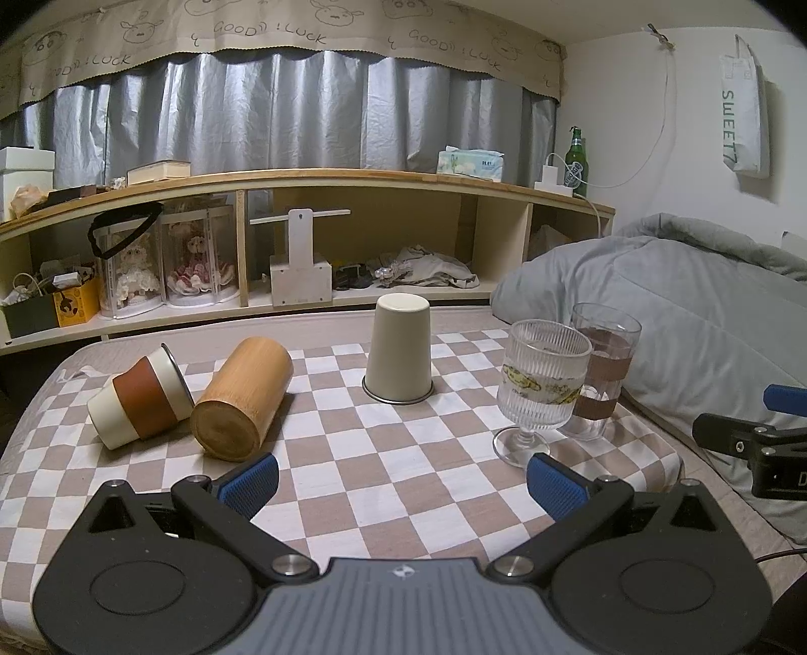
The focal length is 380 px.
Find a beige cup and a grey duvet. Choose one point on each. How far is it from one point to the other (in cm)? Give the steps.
Beige cup: pixel (399, 360), depth ~ 38.9 cm
Grey duvet: pixel (718, 303), depth ~ 46.4 cm
Offset across the image ~ 55.0 cm
Depth offset = 46.4 - 38.9 = 7.5 cm
Distance = sqrt(offset across the image**2 + depth offset**2) = sqrt(55.0**2 + 7.5**2) = 55.5 cm
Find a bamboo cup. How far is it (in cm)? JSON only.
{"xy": [231, 419], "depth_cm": 28.2}
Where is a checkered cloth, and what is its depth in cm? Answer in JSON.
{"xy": [373, 478], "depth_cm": 30.4}
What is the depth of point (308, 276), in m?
0.738
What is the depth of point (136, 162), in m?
0.729
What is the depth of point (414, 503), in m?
0.282
